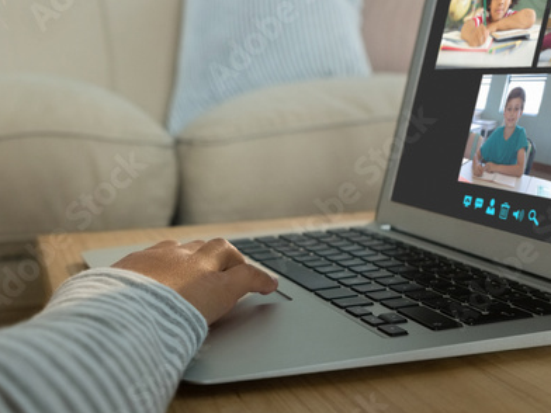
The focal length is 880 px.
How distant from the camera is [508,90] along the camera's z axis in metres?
0.72

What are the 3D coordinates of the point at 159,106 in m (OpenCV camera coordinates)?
(-0.28, -0.24, 2.07)

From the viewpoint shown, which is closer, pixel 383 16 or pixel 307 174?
pixel 307 174

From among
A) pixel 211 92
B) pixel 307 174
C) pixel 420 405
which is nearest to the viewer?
pixel 420 405

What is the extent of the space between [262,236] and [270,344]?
1.21 ft

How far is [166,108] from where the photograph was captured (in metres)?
2.06

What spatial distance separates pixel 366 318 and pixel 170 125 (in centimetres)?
148

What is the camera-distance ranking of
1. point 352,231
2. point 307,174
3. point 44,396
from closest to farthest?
point 44,396 → point 352,231 → point 307,174

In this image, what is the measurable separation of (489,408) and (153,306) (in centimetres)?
17

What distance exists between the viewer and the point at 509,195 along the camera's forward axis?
0.69 metres

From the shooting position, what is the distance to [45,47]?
201cm

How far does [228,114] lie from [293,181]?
16cm

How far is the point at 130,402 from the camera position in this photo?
343mm

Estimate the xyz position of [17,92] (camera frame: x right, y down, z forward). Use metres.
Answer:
(-0.43, -0.19, 1.42)

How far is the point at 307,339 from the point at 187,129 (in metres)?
1.03

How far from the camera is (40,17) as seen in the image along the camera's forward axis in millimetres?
2014

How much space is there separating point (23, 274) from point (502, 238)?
92 cm

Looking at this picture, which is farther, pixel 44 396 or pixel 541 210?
pixel 541 210

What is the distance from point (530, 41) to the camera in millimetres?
708

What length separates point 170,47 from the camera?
209cm

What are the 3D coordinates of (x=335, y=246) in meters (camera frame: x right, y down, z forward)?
(0.05, 0.04, 0.78)

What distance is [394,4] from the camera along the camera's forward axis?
1968 mm

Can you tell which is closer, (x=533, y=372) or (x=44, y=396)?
(x=44, y=396)
